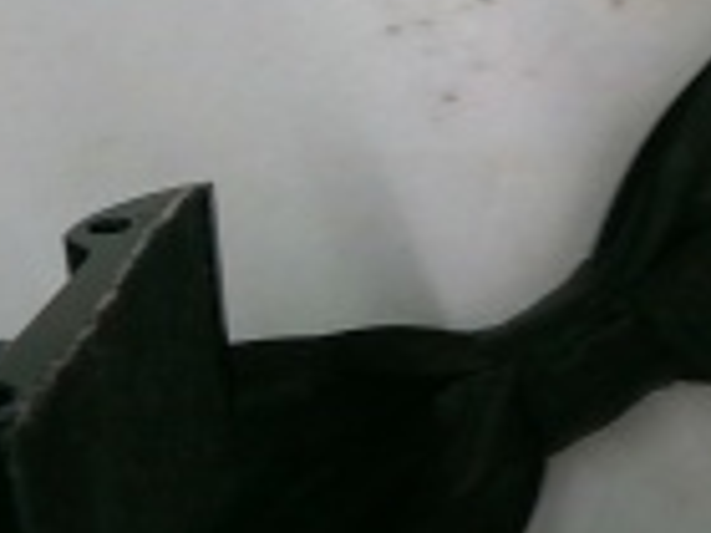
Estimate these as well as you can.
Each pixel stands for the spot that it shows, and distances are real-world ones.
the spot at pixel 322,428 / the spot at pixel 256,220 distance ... 0.04 m
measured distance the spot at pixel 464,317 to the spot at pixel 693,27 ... 0.05 m
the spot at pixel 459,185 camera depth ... 0.13 m
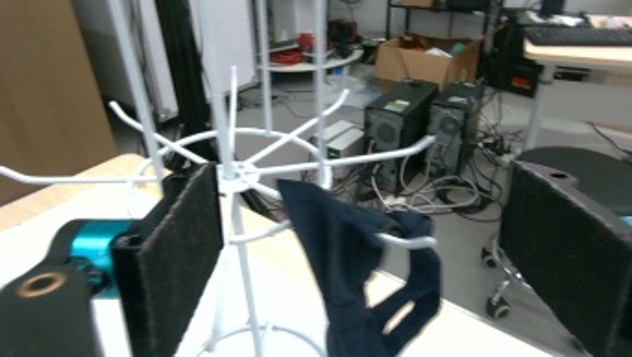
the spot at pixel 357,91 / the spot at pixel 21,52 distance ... 1.75 m
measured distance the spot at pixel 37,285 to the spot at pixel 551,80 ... 1.70 m
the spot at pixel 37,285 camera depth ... 0.06 m
